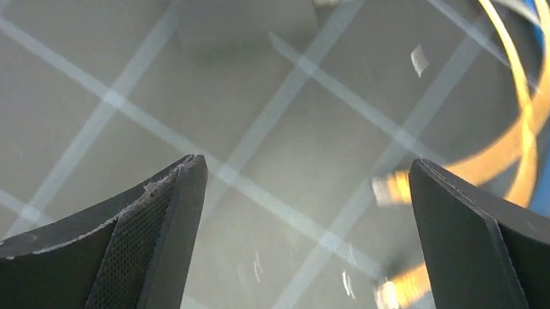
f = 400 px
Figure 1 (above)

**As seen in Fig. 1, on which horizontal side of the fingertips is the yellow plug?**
right

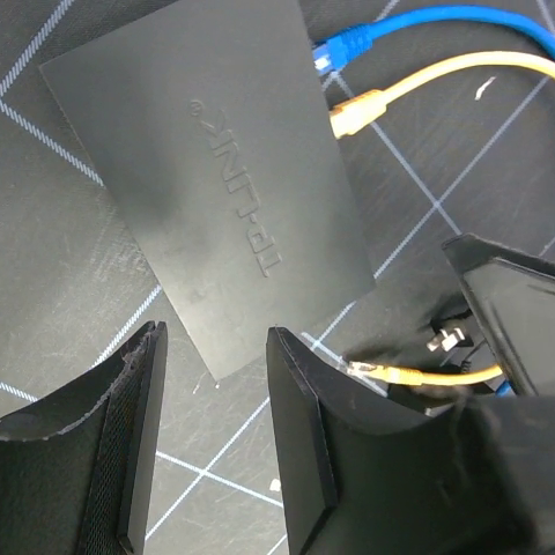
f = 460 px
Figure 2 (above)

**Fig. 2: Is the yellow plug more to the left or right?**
right

